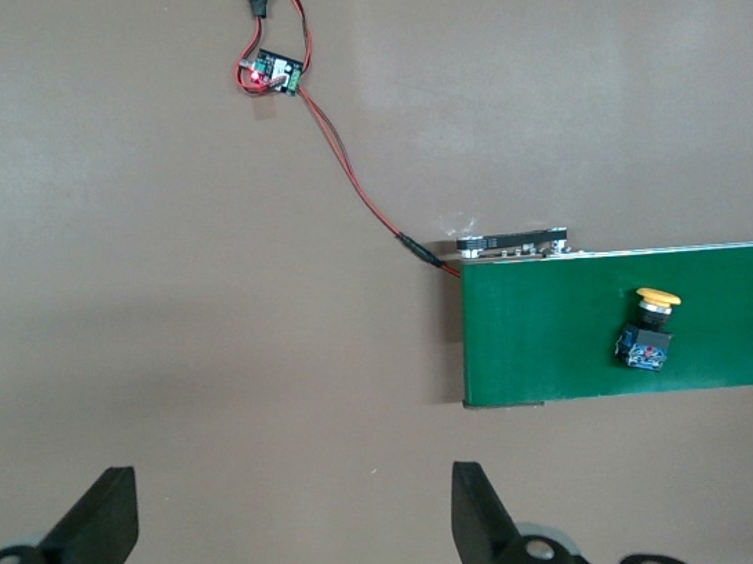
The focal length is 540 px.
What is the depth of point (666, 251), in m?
0.532
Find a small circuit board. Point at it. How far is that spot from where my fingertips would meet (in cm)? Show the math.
Where the fingertips would meet: at (297, 476), depth ≈ 16.4 cm
Small circuit board: at (269, 65), depth ≈ 56.0 cm
Forward = object depth − fingertip depth = 56.0 − 16.4 = 39.6 cm
Right of the fingertips ≈ -5.4 cm
Down from the fingertips ≈ -28.2 cm
Total distance = √(forward² + right² + down²) = √(39.6² + (-5.4)² + (-28.2)²) = 48.9 cm
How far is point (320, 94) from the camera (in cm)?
57.3
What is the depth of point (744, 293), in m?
0.538
